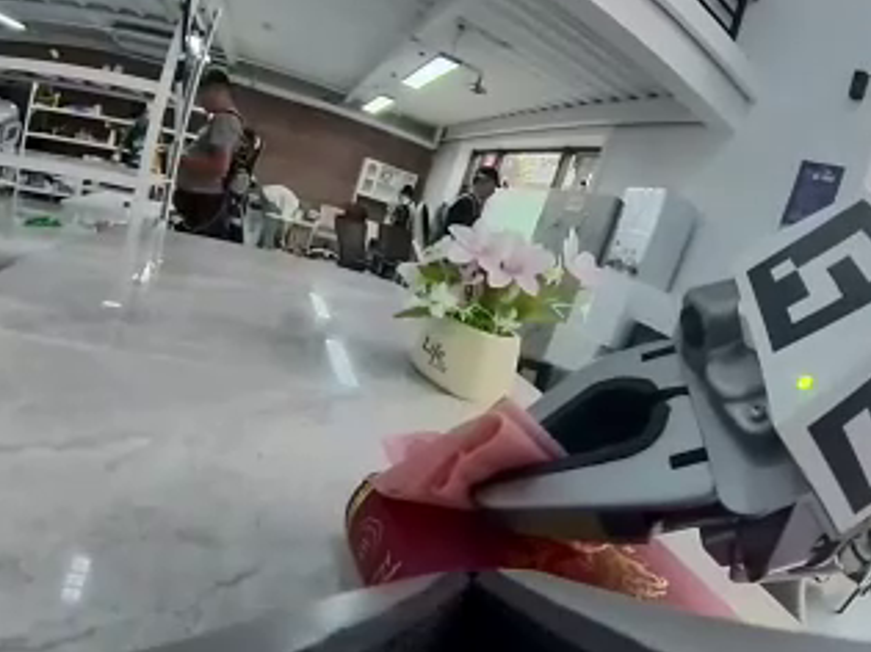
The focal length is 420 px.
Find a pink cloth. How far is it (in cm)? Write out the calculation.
Pixel: (438, 468)
Edges: (378, 489), (546, 433)
Size in the image = √((546 - 378)² + (489 - 433)²) = 177 px
Actual size ≈ 8.0 cm
Depth = focal length · actual size / size in the image = 420 · 8.0 / 177 = 19.0 cm
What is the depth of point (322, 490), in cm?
24.2
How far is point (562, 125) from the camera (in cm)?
395.9
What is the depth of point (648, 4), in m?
1.88
